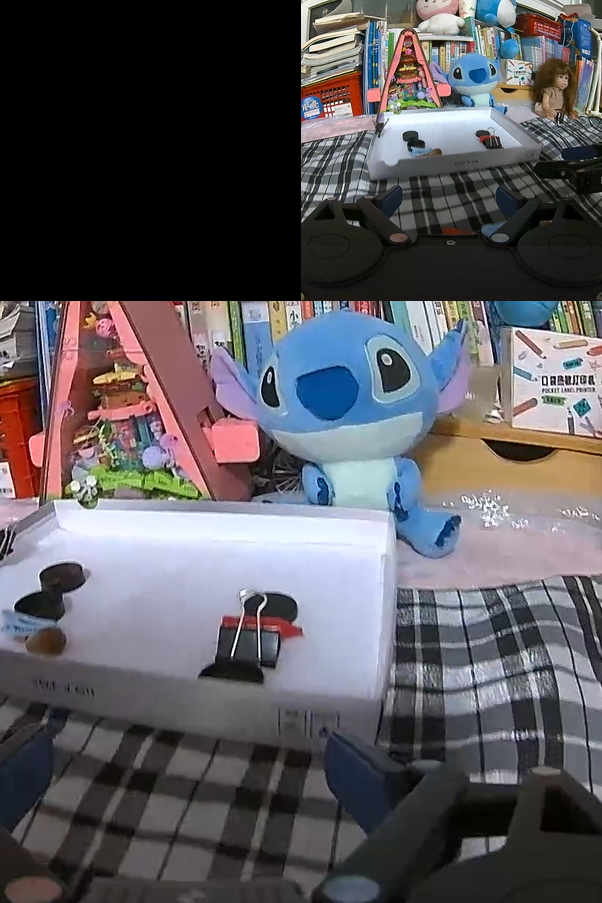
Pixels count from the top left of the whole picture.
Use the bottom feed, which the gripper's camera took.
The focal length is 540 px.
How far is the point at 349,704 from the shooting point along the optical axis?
22.2 centimetres

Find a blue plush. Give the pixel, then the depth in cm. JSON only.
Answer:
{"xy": [353, 409], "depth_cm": 37.6}

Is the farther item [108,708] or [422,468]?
[422,468]

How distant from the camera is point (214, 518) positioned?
42.7cm

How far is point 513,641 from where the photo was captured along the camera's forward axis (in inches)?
11.75

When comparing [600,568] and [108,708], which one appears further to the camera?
[600,568]

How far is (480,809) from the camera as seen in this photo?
0.271 feet

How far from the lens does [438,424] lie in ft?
1.57

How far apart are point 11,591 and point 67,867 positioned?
24.2 centimetres

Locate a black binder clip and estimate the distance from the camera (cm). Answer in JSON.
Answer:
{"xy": [247, 643], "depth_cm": 29.3}

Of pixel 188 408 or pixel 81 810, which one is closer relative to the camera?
pixel 81 810

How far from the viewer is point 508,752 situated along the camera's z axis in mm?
229

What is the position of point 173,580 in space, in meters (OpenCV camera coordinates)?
(-0.088, -0.015, 0.369)

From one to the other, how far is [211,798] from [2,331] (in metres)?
0.50

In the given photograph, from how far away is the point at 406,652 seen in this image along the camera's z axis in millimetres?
310

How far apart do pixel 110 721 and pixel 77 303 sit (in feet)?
1.07

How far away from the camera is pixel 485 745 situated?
235mm

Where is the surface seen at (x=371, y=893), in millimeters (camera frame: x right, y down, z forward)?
(10, 34, 58)

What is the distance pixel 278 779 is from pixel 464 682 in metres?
0.12
